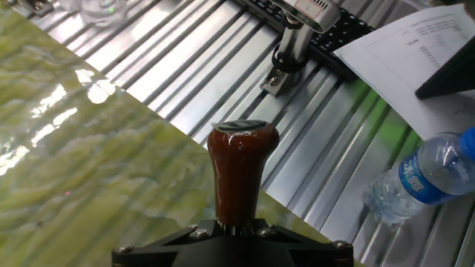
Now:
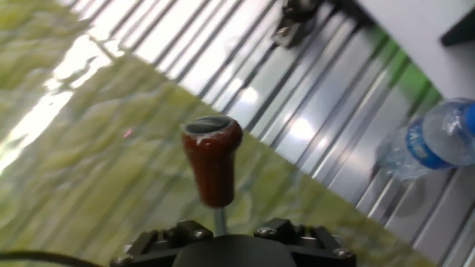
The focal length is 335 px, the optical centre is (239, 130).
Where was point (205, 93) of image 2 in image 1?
[195, 132]
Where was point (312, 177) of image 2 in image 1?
[304, 221]
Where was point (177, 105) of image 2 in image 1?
[165, 143]
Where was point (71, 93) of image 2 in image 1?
[51, 125]
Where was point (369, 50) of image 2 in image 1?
[350, 104]
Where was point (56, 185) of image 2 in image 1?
[19, 223]
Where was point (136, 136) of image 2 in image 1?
[117, 174]
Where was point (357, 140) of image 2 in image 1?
[343, 187]
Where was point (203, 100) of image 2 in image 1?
[194, 139]
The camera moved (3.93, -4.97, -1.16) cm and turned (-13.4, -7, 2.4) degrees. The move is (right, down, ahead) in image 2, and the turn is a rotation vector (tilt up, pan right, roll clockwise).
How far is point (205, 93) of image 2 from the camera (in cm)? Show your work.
Match in image 1: (195, 132)
Lens distortion: small
Corrected for the turn = (195, 132) rotated by (13.4, 7, -2.4) degrees = (234, 54)
Parallax in y = 54 - 93 = -39 px
Pixels from centre = 54 - 130 = -76 px
Depth = (focal length · move down - pixels from centre · move ahead) / parallax = (335 · (-4.97) - (-76) · (-1.16)) / (-39) = (-1664.95 - 88.16) / (-39) = -1753.11 / (-39) = 45.0 cm
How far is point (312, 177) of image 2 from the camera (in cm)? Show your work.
Match in image 1: (304, 221)
Lens distortion: small
Corrected for the turn = (304, 221) rotated by (13.4, 7, -2.4) degrees = (347, 138)
Parallax in y = 138 - 177 = -39 px
Pixels from centre = 138 - 130 = 8 px
Depth = (focal length · move down - pixels from centre · move ahead) / parallax = (335 · (-4.97) - 8 · (-1.16)) / (-39) = (-1664.95 - (-9.28)) / (-39) = -1655.67 / (-39) = 42.5 cm
